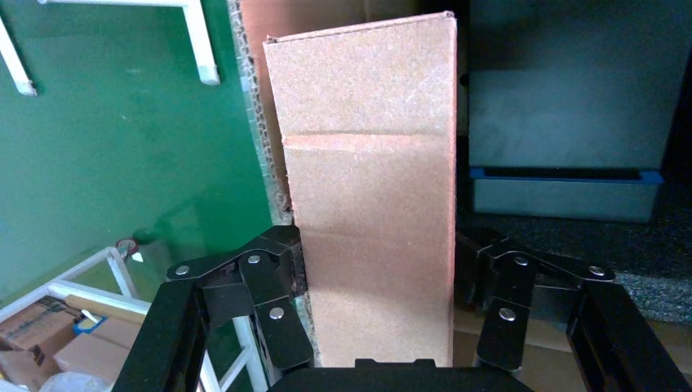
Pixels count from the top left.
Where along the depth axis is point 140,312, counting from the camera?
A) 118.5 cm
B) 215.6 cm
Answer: A) 118.5 cm
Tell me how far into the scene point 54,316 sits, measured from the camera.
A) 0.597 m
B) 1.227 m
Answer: B) 1.227 m
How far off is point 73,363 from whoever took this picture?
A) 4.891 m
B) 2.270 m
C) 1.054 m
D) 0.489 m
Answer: C) 1.054 m
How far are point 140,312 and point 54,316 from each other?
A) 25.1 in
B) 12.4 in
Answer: B) 12.4 in
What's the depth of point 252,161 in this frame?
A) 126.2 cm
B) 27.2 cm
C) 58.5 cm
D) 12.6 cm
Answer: A) 126.2 cm
